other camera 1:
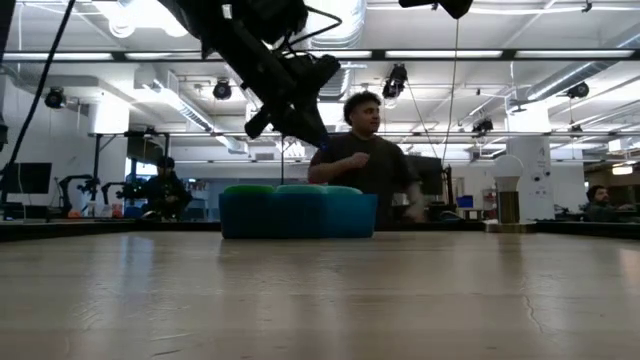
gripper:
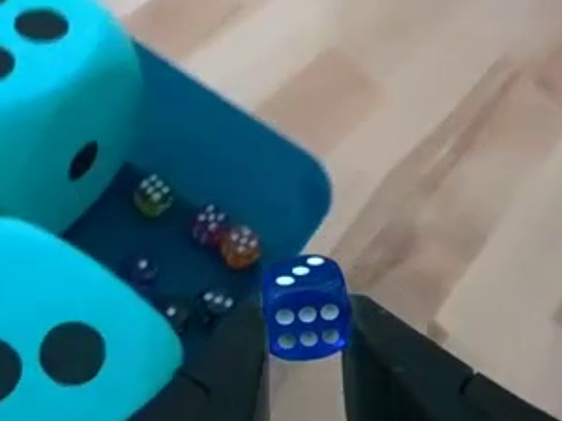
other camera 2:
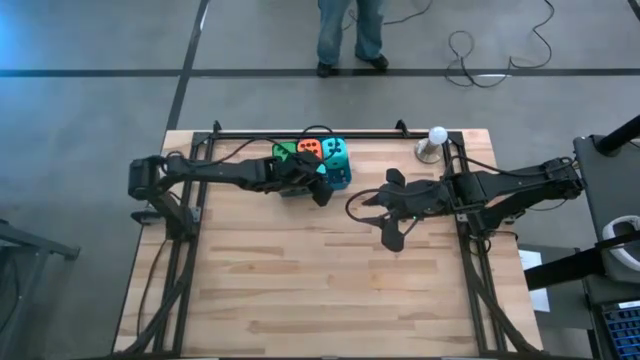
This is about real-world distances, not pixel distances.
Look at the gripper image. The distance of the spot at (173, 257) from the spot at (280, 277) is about 16.7 centimeters.
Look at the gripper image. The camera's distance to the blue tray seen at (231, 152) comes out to 24.1 centimeters.
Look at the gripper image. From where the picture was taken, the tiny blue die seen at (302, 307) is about 9.8 centimeters away.
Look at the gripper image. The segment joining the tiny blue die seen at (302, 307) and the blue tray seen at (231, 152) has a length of 14.9 centimeters.
